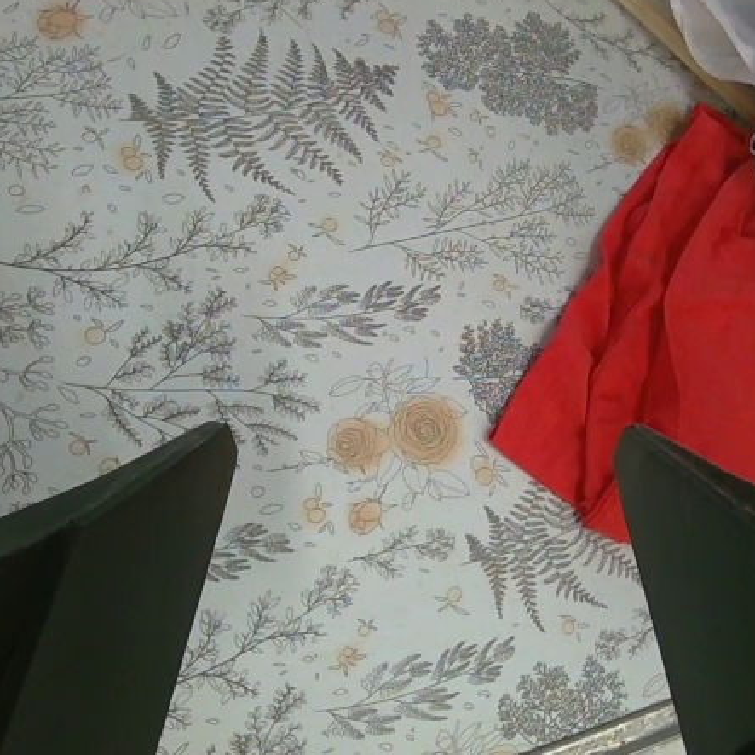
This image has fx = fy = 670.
| TCP lateral offset to the red cloth at (725, 329) | right 19 cm |
| the red cloth at (725, 329) ahead of fingertips along the gripper's pointing direction | 21 cm |
